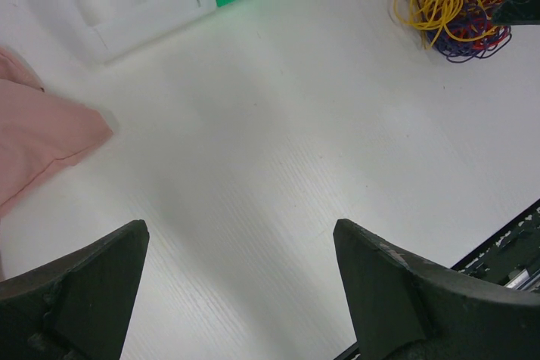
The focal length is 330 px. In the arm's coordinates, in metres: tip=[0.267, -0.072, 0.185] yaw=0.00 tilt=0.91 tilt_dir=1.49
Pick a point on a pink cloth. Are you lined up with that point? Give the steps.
Pink cloth: pixel (4, 132)
Where the gripper would land, going straight down: (223, 205)
Offset right in the image ≈ -0.171 m
Offset up in the image ≈ 0.061 m
Image right, in the arm's axes = (cos(yaw), sin(yaw)) = (cos(0.00), sin(0.00)) = (1.000, 0.000)
Image up, in the arm's axes = (-sin(yaw), cos(yaw)) = (0.000, 1.000)
Move = offset right * image right + offset up * image up = -0.171 * (1.000, 0.000) + 0.061 * (0.000, 1.000) = (-0.171, 0.061) m
New position = tip + move = (0.267, -0.072) + (-0.171, 0.061) = (0.096, -0.011) m
Distance to move = sqrt((-0.171)^2 + 0.061^2) = 0.182 m
Lined up (within 0.02 m)? 0.182 >= 0.02, so no
